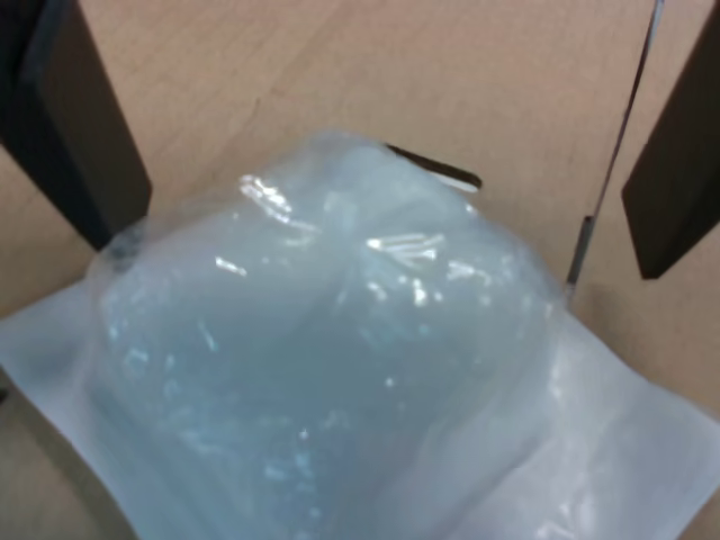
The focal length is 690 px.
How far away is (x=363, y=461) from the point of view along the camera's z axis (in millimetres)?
93

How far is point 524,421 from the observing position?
102 millimetres

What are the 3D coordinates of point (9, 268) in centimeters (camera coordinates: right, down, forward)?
(-6.1, 0.0, 12.0)

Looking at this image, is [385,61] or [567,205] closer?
[567,205]

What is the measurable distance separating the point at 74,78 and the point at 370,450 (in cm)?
6.3

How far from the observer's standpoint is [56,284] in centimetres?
11.9

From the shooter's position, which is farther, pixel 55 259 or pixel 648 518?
pixel 55 259

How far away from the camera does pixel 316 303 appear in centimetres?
9.9

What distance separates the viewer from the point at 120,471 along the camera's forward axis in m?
0.096

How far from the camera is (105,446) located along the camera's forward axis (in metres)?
0.098

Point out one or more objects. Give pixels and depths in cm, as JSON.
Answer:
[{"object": "puffy cotton packet", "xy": [338, 381], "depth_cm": 9.5}]

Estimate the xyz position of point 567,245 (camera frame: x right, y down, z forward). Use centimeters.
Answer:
(3.9, -0.4, 13.4)

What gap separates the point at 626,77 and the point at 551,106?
25mm

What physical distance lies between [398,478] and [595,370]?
0.039m

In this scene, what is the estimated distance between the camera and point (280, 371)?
96 millimetres

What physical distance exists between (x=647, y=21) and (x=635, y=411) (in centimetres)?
12.4

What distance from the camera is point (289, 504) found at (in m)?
0.090

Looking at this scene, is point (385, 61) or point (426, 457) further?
point (385, 61)
